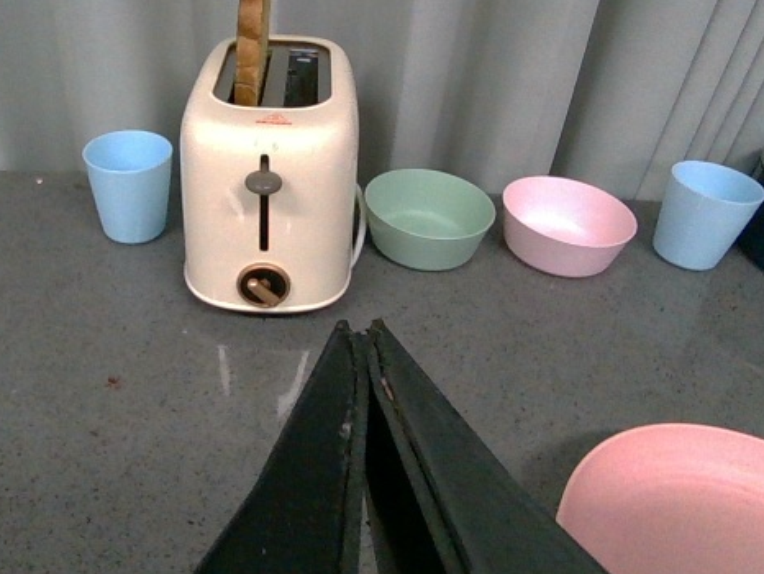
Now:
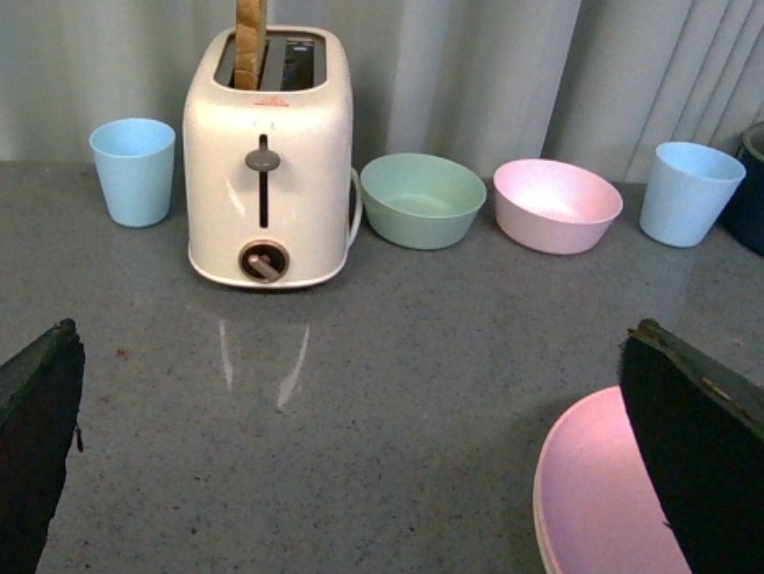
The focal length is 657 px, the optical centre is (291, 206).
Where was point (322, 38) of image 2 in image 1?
[326, 50]
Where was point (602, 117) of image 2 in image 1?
[614, 132]
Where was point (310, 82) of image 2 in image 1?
[314, 96]
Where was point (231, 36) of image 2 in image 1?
[232, 47]
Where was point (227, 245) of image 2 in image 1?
[225, 268]
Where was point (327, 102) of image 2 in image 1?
[331, 120]
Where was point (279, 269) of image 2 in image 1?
[279, 294]
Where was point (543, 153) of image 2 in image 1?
[553, 167]
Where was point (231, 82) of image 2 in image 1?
[232, 97]
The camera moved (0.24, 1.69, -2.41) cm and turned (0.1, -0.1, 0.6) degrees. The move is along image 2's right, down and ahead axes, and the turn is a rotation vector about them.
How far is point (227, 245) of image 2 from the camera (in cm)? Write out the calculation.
Match in image 1: (225, 268)
Lens distortion: small
With the camera's turn undone = (225, 268) rotated by (-0.1, 0.1, -0.6) degrees = (227, 270)
Shift in y = 270 - 245 = 25 px
Pixels from centre = 270 - 206 = 64 px
Depth = (focal length * move down - pixels from centre * move ahead) / shift = (657 * 1.69 - 64 * (-2.41)) / 25 = (1110.33 - (-154.24)) / 25 = 1264.57 / 25 = 50.6 cm
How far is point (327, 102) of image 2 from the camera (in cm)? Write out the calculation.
Match in image 1: (331, 120)
Lens distortion: small
With the camera's turn undone = (331, 120) rotated by (-0.1, 0.1, -0.6) degrees = (331, 121)
Shift in y = 121 - 102 = 19 px
Pixels from centre = 121 - 206 = -85 px
Depth = (focal length * move down - pixels from centre * move ahead) / shift = (657 * 1.69 - (-85) * (-2.41)) / 19 = (1110.33 - 204.85) / 19 = 905.48 / 19 = 47.7 cm
